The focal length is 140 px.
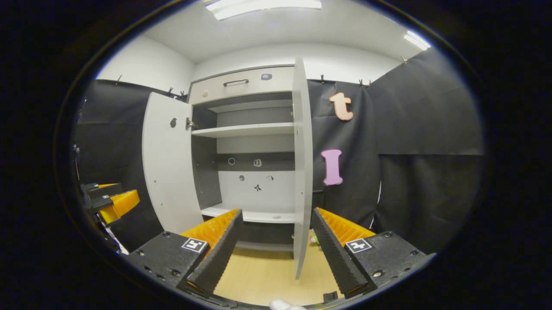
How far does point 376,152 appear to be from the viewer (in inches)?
38.68

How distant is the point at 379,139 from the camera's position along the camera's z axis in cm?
93.7

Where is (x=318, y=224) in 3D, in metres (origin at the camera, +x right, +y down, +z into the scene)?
(0.043, 0.077, 0.121)

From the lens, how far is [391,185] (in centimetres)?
82.8

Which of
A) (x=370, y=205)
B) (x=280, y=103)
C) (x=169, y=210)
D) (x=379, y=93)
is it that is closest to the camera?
(x=169, y=210)

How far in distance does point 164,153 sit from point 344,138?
115.6 centimetres

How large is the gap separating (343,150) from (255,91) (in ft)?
2.742

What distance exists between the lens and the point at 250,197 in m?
0.870

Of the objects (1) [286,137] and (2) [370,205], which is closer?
(1) [286,137]

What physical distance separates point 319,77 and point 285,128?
94.9 cm

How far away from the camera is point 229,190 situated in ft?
2.840

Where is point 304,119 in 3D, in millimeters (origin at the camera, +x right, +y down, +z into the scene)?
(50, -81, 238)

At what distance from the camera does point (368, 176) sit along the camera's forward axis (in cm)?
100.5

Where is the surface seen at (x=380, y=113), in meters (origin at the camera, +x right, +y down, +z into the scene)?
(0.885, -0.442, 0.881)

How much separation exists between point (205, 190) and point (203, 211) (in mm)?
131

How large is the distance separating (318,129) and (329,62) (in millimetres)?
930

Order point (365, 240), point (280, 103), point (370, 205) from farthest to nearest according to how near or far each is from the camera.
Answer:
point (370, 205) → point (280, 103) → point (365, 240)

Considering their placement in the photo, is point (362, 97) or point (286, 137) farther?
point (362, 97)

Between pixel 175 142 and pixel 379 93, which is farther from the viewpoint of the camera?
pixel 379 93

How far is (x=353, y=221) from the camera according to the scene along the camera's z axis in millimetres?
1046

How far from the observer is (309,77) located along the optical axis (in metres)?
1.055

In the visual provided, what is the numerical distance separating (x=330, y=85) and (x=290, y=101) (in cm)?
72.1

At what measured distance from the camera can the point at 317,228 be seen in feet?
0.402
